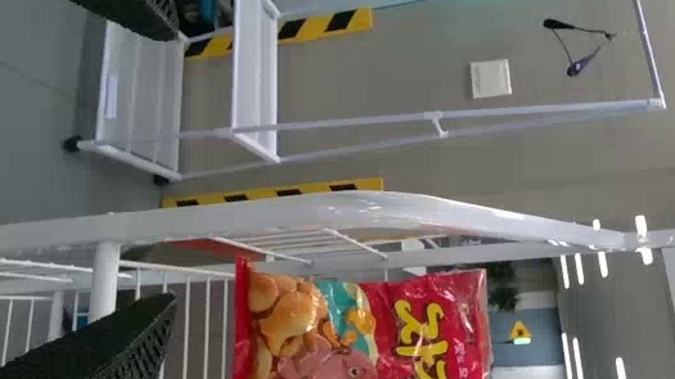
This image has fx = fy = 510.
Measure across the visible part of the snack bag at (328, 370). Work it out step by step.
Physical size ≈ 20.6 cm
Opposite edges: (234, 370), (487, 370)
Size in pixels = 487 − 234 = 253 px
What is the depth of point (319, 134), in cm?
168.6
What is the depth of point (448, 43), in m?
1.671
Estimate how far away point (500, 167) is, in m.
1.503
